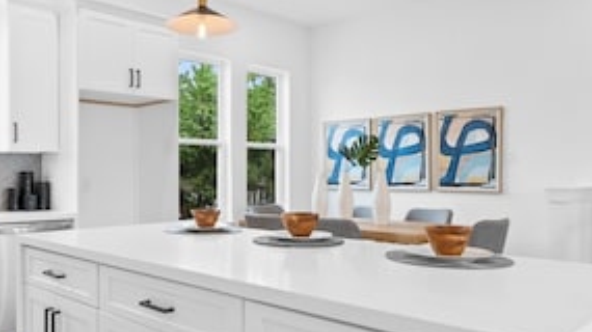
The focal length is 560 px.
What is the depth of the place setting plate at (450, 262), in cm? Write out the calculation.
Edges: (385, 256), (514, 262)
Real span ≈ 37.8 cm
Apparent span = √((514 - 385)² + (262 - 256)²) = 129 px
Depth = focal length · real span / apparent span = 560 · 37.8 / 129 = 164.1 cm
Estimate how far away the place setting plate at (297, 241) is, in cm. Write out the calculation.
Edges: (254, 238), (344, 241)
Real span ≈ 34.0 cm
Apparent span = √((344 - 254)² + (241 - 238)²) = 90 px
Depth = focal length · real span / apparent span = 560 · 34.0 / 90 = 211.6 cm
